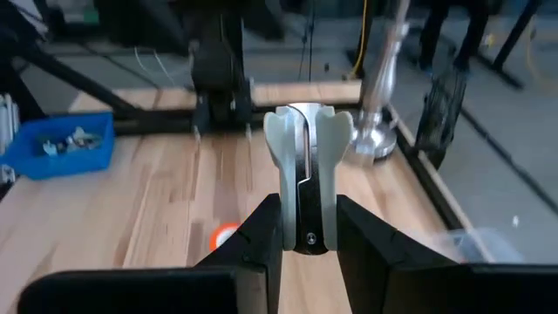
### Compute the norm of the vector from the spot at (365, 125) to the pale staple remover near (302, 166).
467 millimetres.

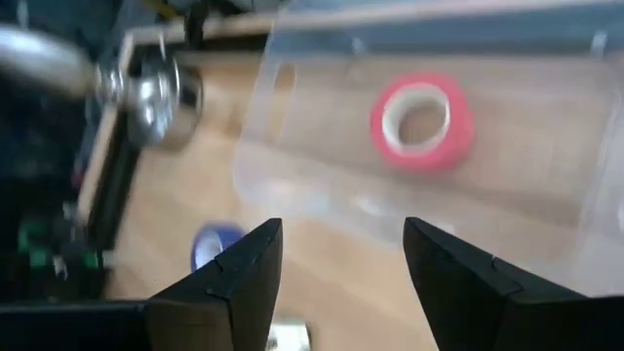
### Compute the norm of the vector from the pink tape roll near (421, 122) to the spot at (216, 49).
281 millimetres.

